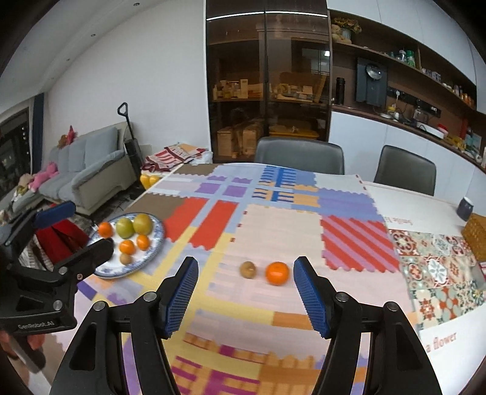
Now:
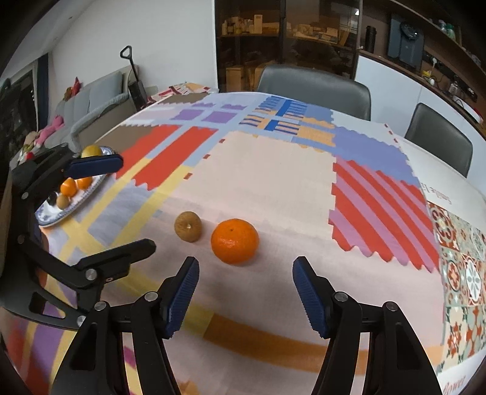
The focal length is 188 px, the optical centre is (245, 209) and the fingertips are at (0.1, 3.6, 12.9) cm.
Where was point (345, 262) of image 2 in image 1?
[335, 276]
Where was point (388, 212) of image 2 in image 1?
[358, 244]
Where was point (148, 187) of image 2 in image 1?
[206, 248]
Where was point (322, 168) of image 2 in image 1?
[314, 224]
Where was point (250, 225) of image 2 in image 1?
[285, 263]
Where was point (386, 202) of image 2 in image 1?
[357, 238]
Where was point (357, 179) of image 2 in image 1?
[336, 228]
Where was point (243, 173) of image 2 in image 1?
[267, 235]
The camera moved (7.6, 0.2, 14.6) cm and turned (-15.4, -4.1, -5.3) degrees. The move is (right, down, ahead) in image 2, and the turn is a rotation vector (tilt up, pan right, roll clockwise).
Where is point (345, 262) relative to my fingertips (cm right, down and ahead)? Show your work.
Match in image 1: (335, 276)
Lens distortion: too large to triangulate
Depth: about 16.1 cm
Right of the camera: about 9.8 cm
Down from the camera: about 5.2 cm
Offset = (right, down, depth) - fingertips = (9.8, 5.2, 16.1) - (0.1, 3.6, 12.9) = (9.7, 1.6, 3.2) cm
If I closed now, would that point be between the fingertips? no
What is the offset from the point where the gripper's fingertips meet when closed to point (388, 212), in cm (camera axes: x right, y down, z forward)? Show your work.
Match in image 1: (358, 244)
Lens distortion: too large to triangulate
Depth: about 20.0 cm
Right of the camera: about 19.3 cm
Down from the camera: about 0.4 cm
Offset = (right, down, depth) - fingertips = (19.3, 0.4, 20.0) - (0.1, 3.6, 12.9) = (19.2, -3.2, 7.1) cm
If I closed now, would that point be between the fingertips? no
